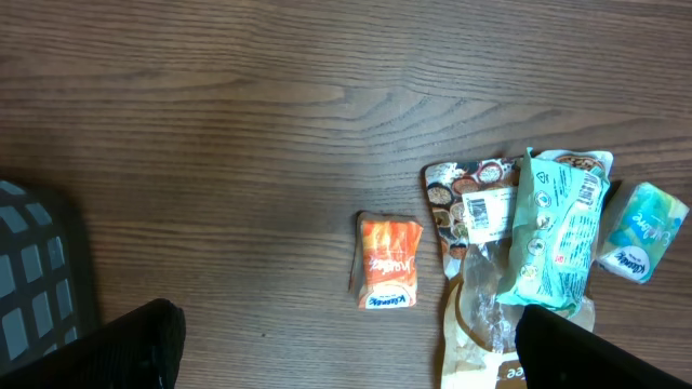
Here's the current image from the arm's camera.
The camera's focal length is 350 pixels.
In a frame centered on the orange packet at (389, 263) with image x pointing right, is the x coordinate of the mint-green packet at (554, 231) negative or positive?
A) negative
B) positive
B
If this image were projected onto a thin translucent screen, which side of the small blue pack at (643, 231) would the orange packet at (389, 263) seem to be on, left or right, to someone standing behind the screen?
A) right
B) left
A
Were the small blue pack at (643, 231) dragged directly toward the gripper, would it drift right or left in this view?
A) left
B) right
A
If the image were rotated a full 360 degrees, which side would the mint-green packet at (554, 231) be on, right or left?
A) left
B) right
B
